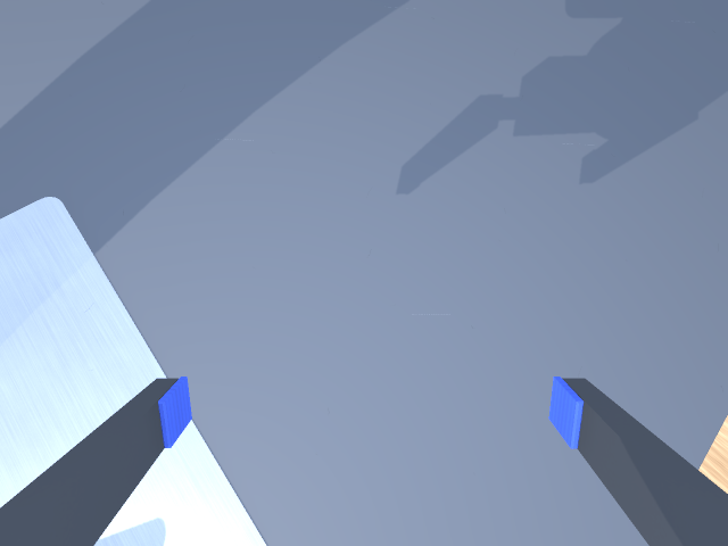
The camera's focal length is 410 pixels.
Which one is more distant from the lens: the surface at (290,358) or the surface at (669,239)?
the surface at (669,239)
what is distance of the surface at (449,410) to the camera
25.8 cm
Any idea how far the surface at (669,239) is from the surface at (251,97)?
33.3 cm
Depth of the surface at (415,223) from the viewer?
29.3 cm
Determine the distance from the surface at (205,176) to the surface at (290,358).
14.1 cm
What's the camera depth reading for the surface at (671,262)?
30.4 cm
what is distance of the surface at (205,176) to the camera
28.8 cm
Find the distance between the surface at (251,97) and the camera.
31.1 cm
